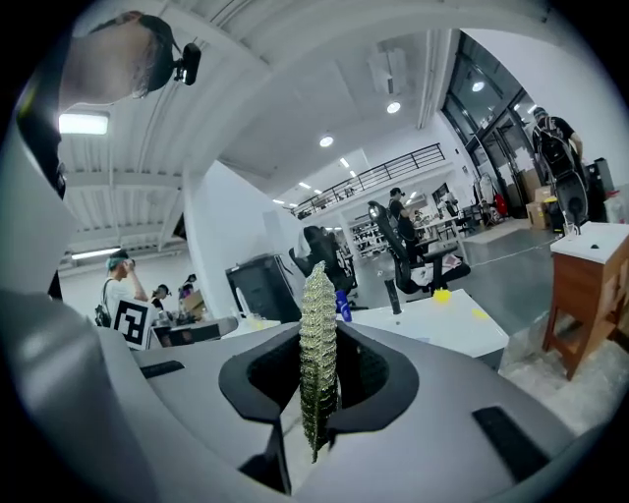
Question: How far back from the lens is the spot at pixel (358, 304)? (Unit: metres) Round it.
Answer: 2.0m.

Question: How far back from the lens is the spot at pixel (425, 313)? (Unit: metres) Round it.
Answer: 0.6m.

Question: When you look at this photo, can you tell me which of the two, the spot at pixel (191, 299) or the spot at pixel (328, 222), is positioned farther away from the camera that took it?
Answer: The spot at pixel (328, 222).

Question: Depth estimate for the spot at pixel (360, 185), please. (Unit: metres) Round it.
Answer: 5.7m.

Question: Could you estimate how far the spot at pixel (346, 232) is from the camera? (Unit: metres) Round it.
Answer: 6.0m.

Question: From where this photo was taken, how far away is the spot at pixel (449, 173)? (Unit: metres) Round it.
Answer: 4.1m.

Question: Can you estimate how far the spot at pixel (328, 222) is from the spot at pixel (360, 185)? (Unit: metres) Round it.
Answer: 2.1m.

